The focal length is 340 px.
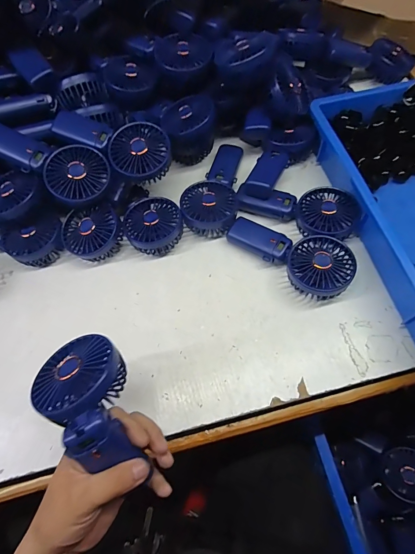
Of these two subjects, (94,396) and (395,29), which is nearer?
(94,396)

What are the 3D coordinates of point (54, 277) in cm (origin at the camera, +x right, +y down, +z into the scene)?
(-23.2, 0.0, 50.7)

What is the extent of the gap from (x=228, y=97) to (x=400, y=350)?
0.45m

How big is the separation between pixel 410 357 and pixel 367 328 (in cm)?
6.0

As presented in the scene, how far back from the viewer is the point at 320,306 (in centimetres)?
46.7

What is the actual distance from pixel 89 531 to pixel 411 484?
1.857 feet

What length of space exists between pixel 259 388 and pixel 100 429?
208 mm

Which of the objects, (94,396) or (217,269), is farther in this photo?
(217,269)

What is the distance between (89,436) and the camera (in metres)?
0.28

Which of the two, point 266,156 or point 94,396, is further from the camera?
point 266,156

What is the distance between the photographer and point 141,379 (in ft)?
1.41

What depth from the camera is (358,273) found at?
0.49 metres

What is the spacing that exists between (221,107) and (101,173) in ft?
0.73

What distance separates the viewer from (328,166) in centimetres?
55.8

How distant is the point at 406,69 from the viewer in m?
0.65

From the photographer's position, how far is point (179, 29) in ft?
1.72

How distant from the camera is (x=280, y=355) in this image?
437 millimetres

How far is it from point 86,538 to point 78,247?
34.8 cm

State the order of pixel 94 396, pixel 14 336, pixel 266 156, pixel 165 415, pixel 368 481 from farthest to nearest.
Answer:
pixel 368 481 > pixel 266 156 > pixel 14 336 > pixel 165 415 > pixel 94 396

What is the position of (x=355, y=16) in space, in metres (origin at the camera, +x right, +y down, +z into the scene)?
(0.304, -0.535, 0.686)

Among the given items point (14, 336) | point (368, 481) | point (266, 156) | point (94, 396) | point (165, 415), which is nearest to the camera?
point (94, 396)

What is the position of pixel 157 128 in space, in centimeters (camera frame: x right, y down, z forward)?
(-7.2, -21.5, 48.2)

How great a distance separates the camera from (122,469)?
0.945 ft
